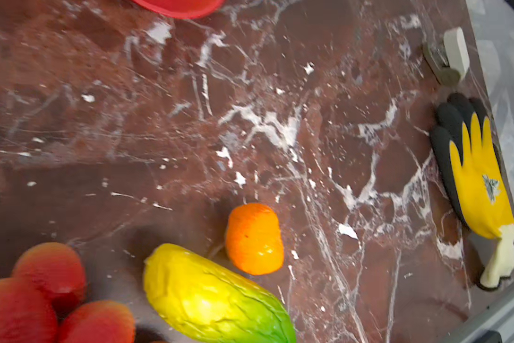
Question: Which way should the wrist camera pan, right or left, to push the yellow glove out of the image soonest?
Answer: Left

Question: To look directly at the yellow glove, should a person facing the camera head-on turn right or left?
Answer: Left

